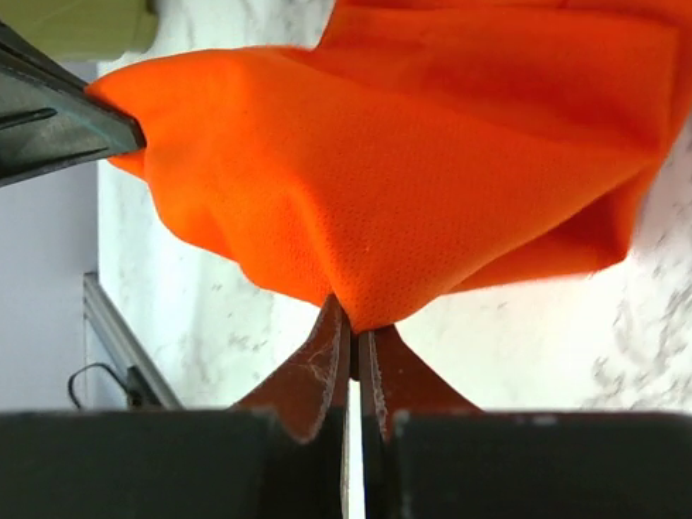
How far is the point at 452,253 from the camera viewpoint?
135 mm

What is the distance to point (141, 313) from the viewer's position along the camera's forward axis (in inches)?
26.88

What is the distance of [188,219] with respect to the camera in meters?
0.187

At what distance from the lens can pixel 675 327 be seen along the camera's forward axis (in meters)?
0.206

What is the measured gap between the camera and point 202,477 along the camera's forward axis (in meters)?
0.032

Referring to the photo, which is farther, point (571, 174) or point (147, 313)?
point (147, 313)

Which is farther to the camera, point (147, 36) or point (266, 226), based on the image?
point (147, 36)

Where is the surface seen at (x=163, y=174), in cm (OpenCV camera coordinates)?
(-6.6, -3.1, 20.1)

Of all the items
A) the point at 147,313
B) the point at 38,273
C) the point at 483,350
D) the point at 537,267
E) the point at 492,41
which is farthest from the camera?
the point at 38,273

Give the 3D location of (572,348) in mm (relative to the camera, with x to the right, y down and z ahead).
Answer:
(100, 39, 242)

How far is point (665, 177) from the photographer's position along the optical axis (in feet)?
0.654

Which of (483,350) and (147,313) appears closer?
(483,350)

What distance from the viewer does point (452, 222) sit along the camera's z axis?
139 mm

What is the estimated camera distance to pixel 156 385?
0.668 metres

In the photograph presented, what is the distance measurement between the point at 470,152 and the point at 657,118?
8.0 centimetres

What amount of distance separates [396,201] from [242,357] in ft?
1.243

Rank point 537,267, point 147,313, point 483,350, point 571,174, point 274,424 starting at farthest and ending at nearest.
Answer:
point 147,313 → point 483,350 → point 537,267 → point 571,174 → point 274,424

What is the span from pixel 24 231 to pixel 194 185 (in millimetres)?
719

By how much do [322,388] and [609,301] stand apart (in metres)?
0.179

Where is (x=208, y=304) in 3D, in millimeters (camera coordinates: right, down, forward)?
(-130, 42, 529)

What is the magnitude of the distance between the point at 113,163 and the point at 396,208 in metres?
0.165

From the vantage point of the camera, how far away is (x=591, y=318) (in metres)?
0.233

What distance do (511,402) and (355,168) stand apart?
176 millimetres
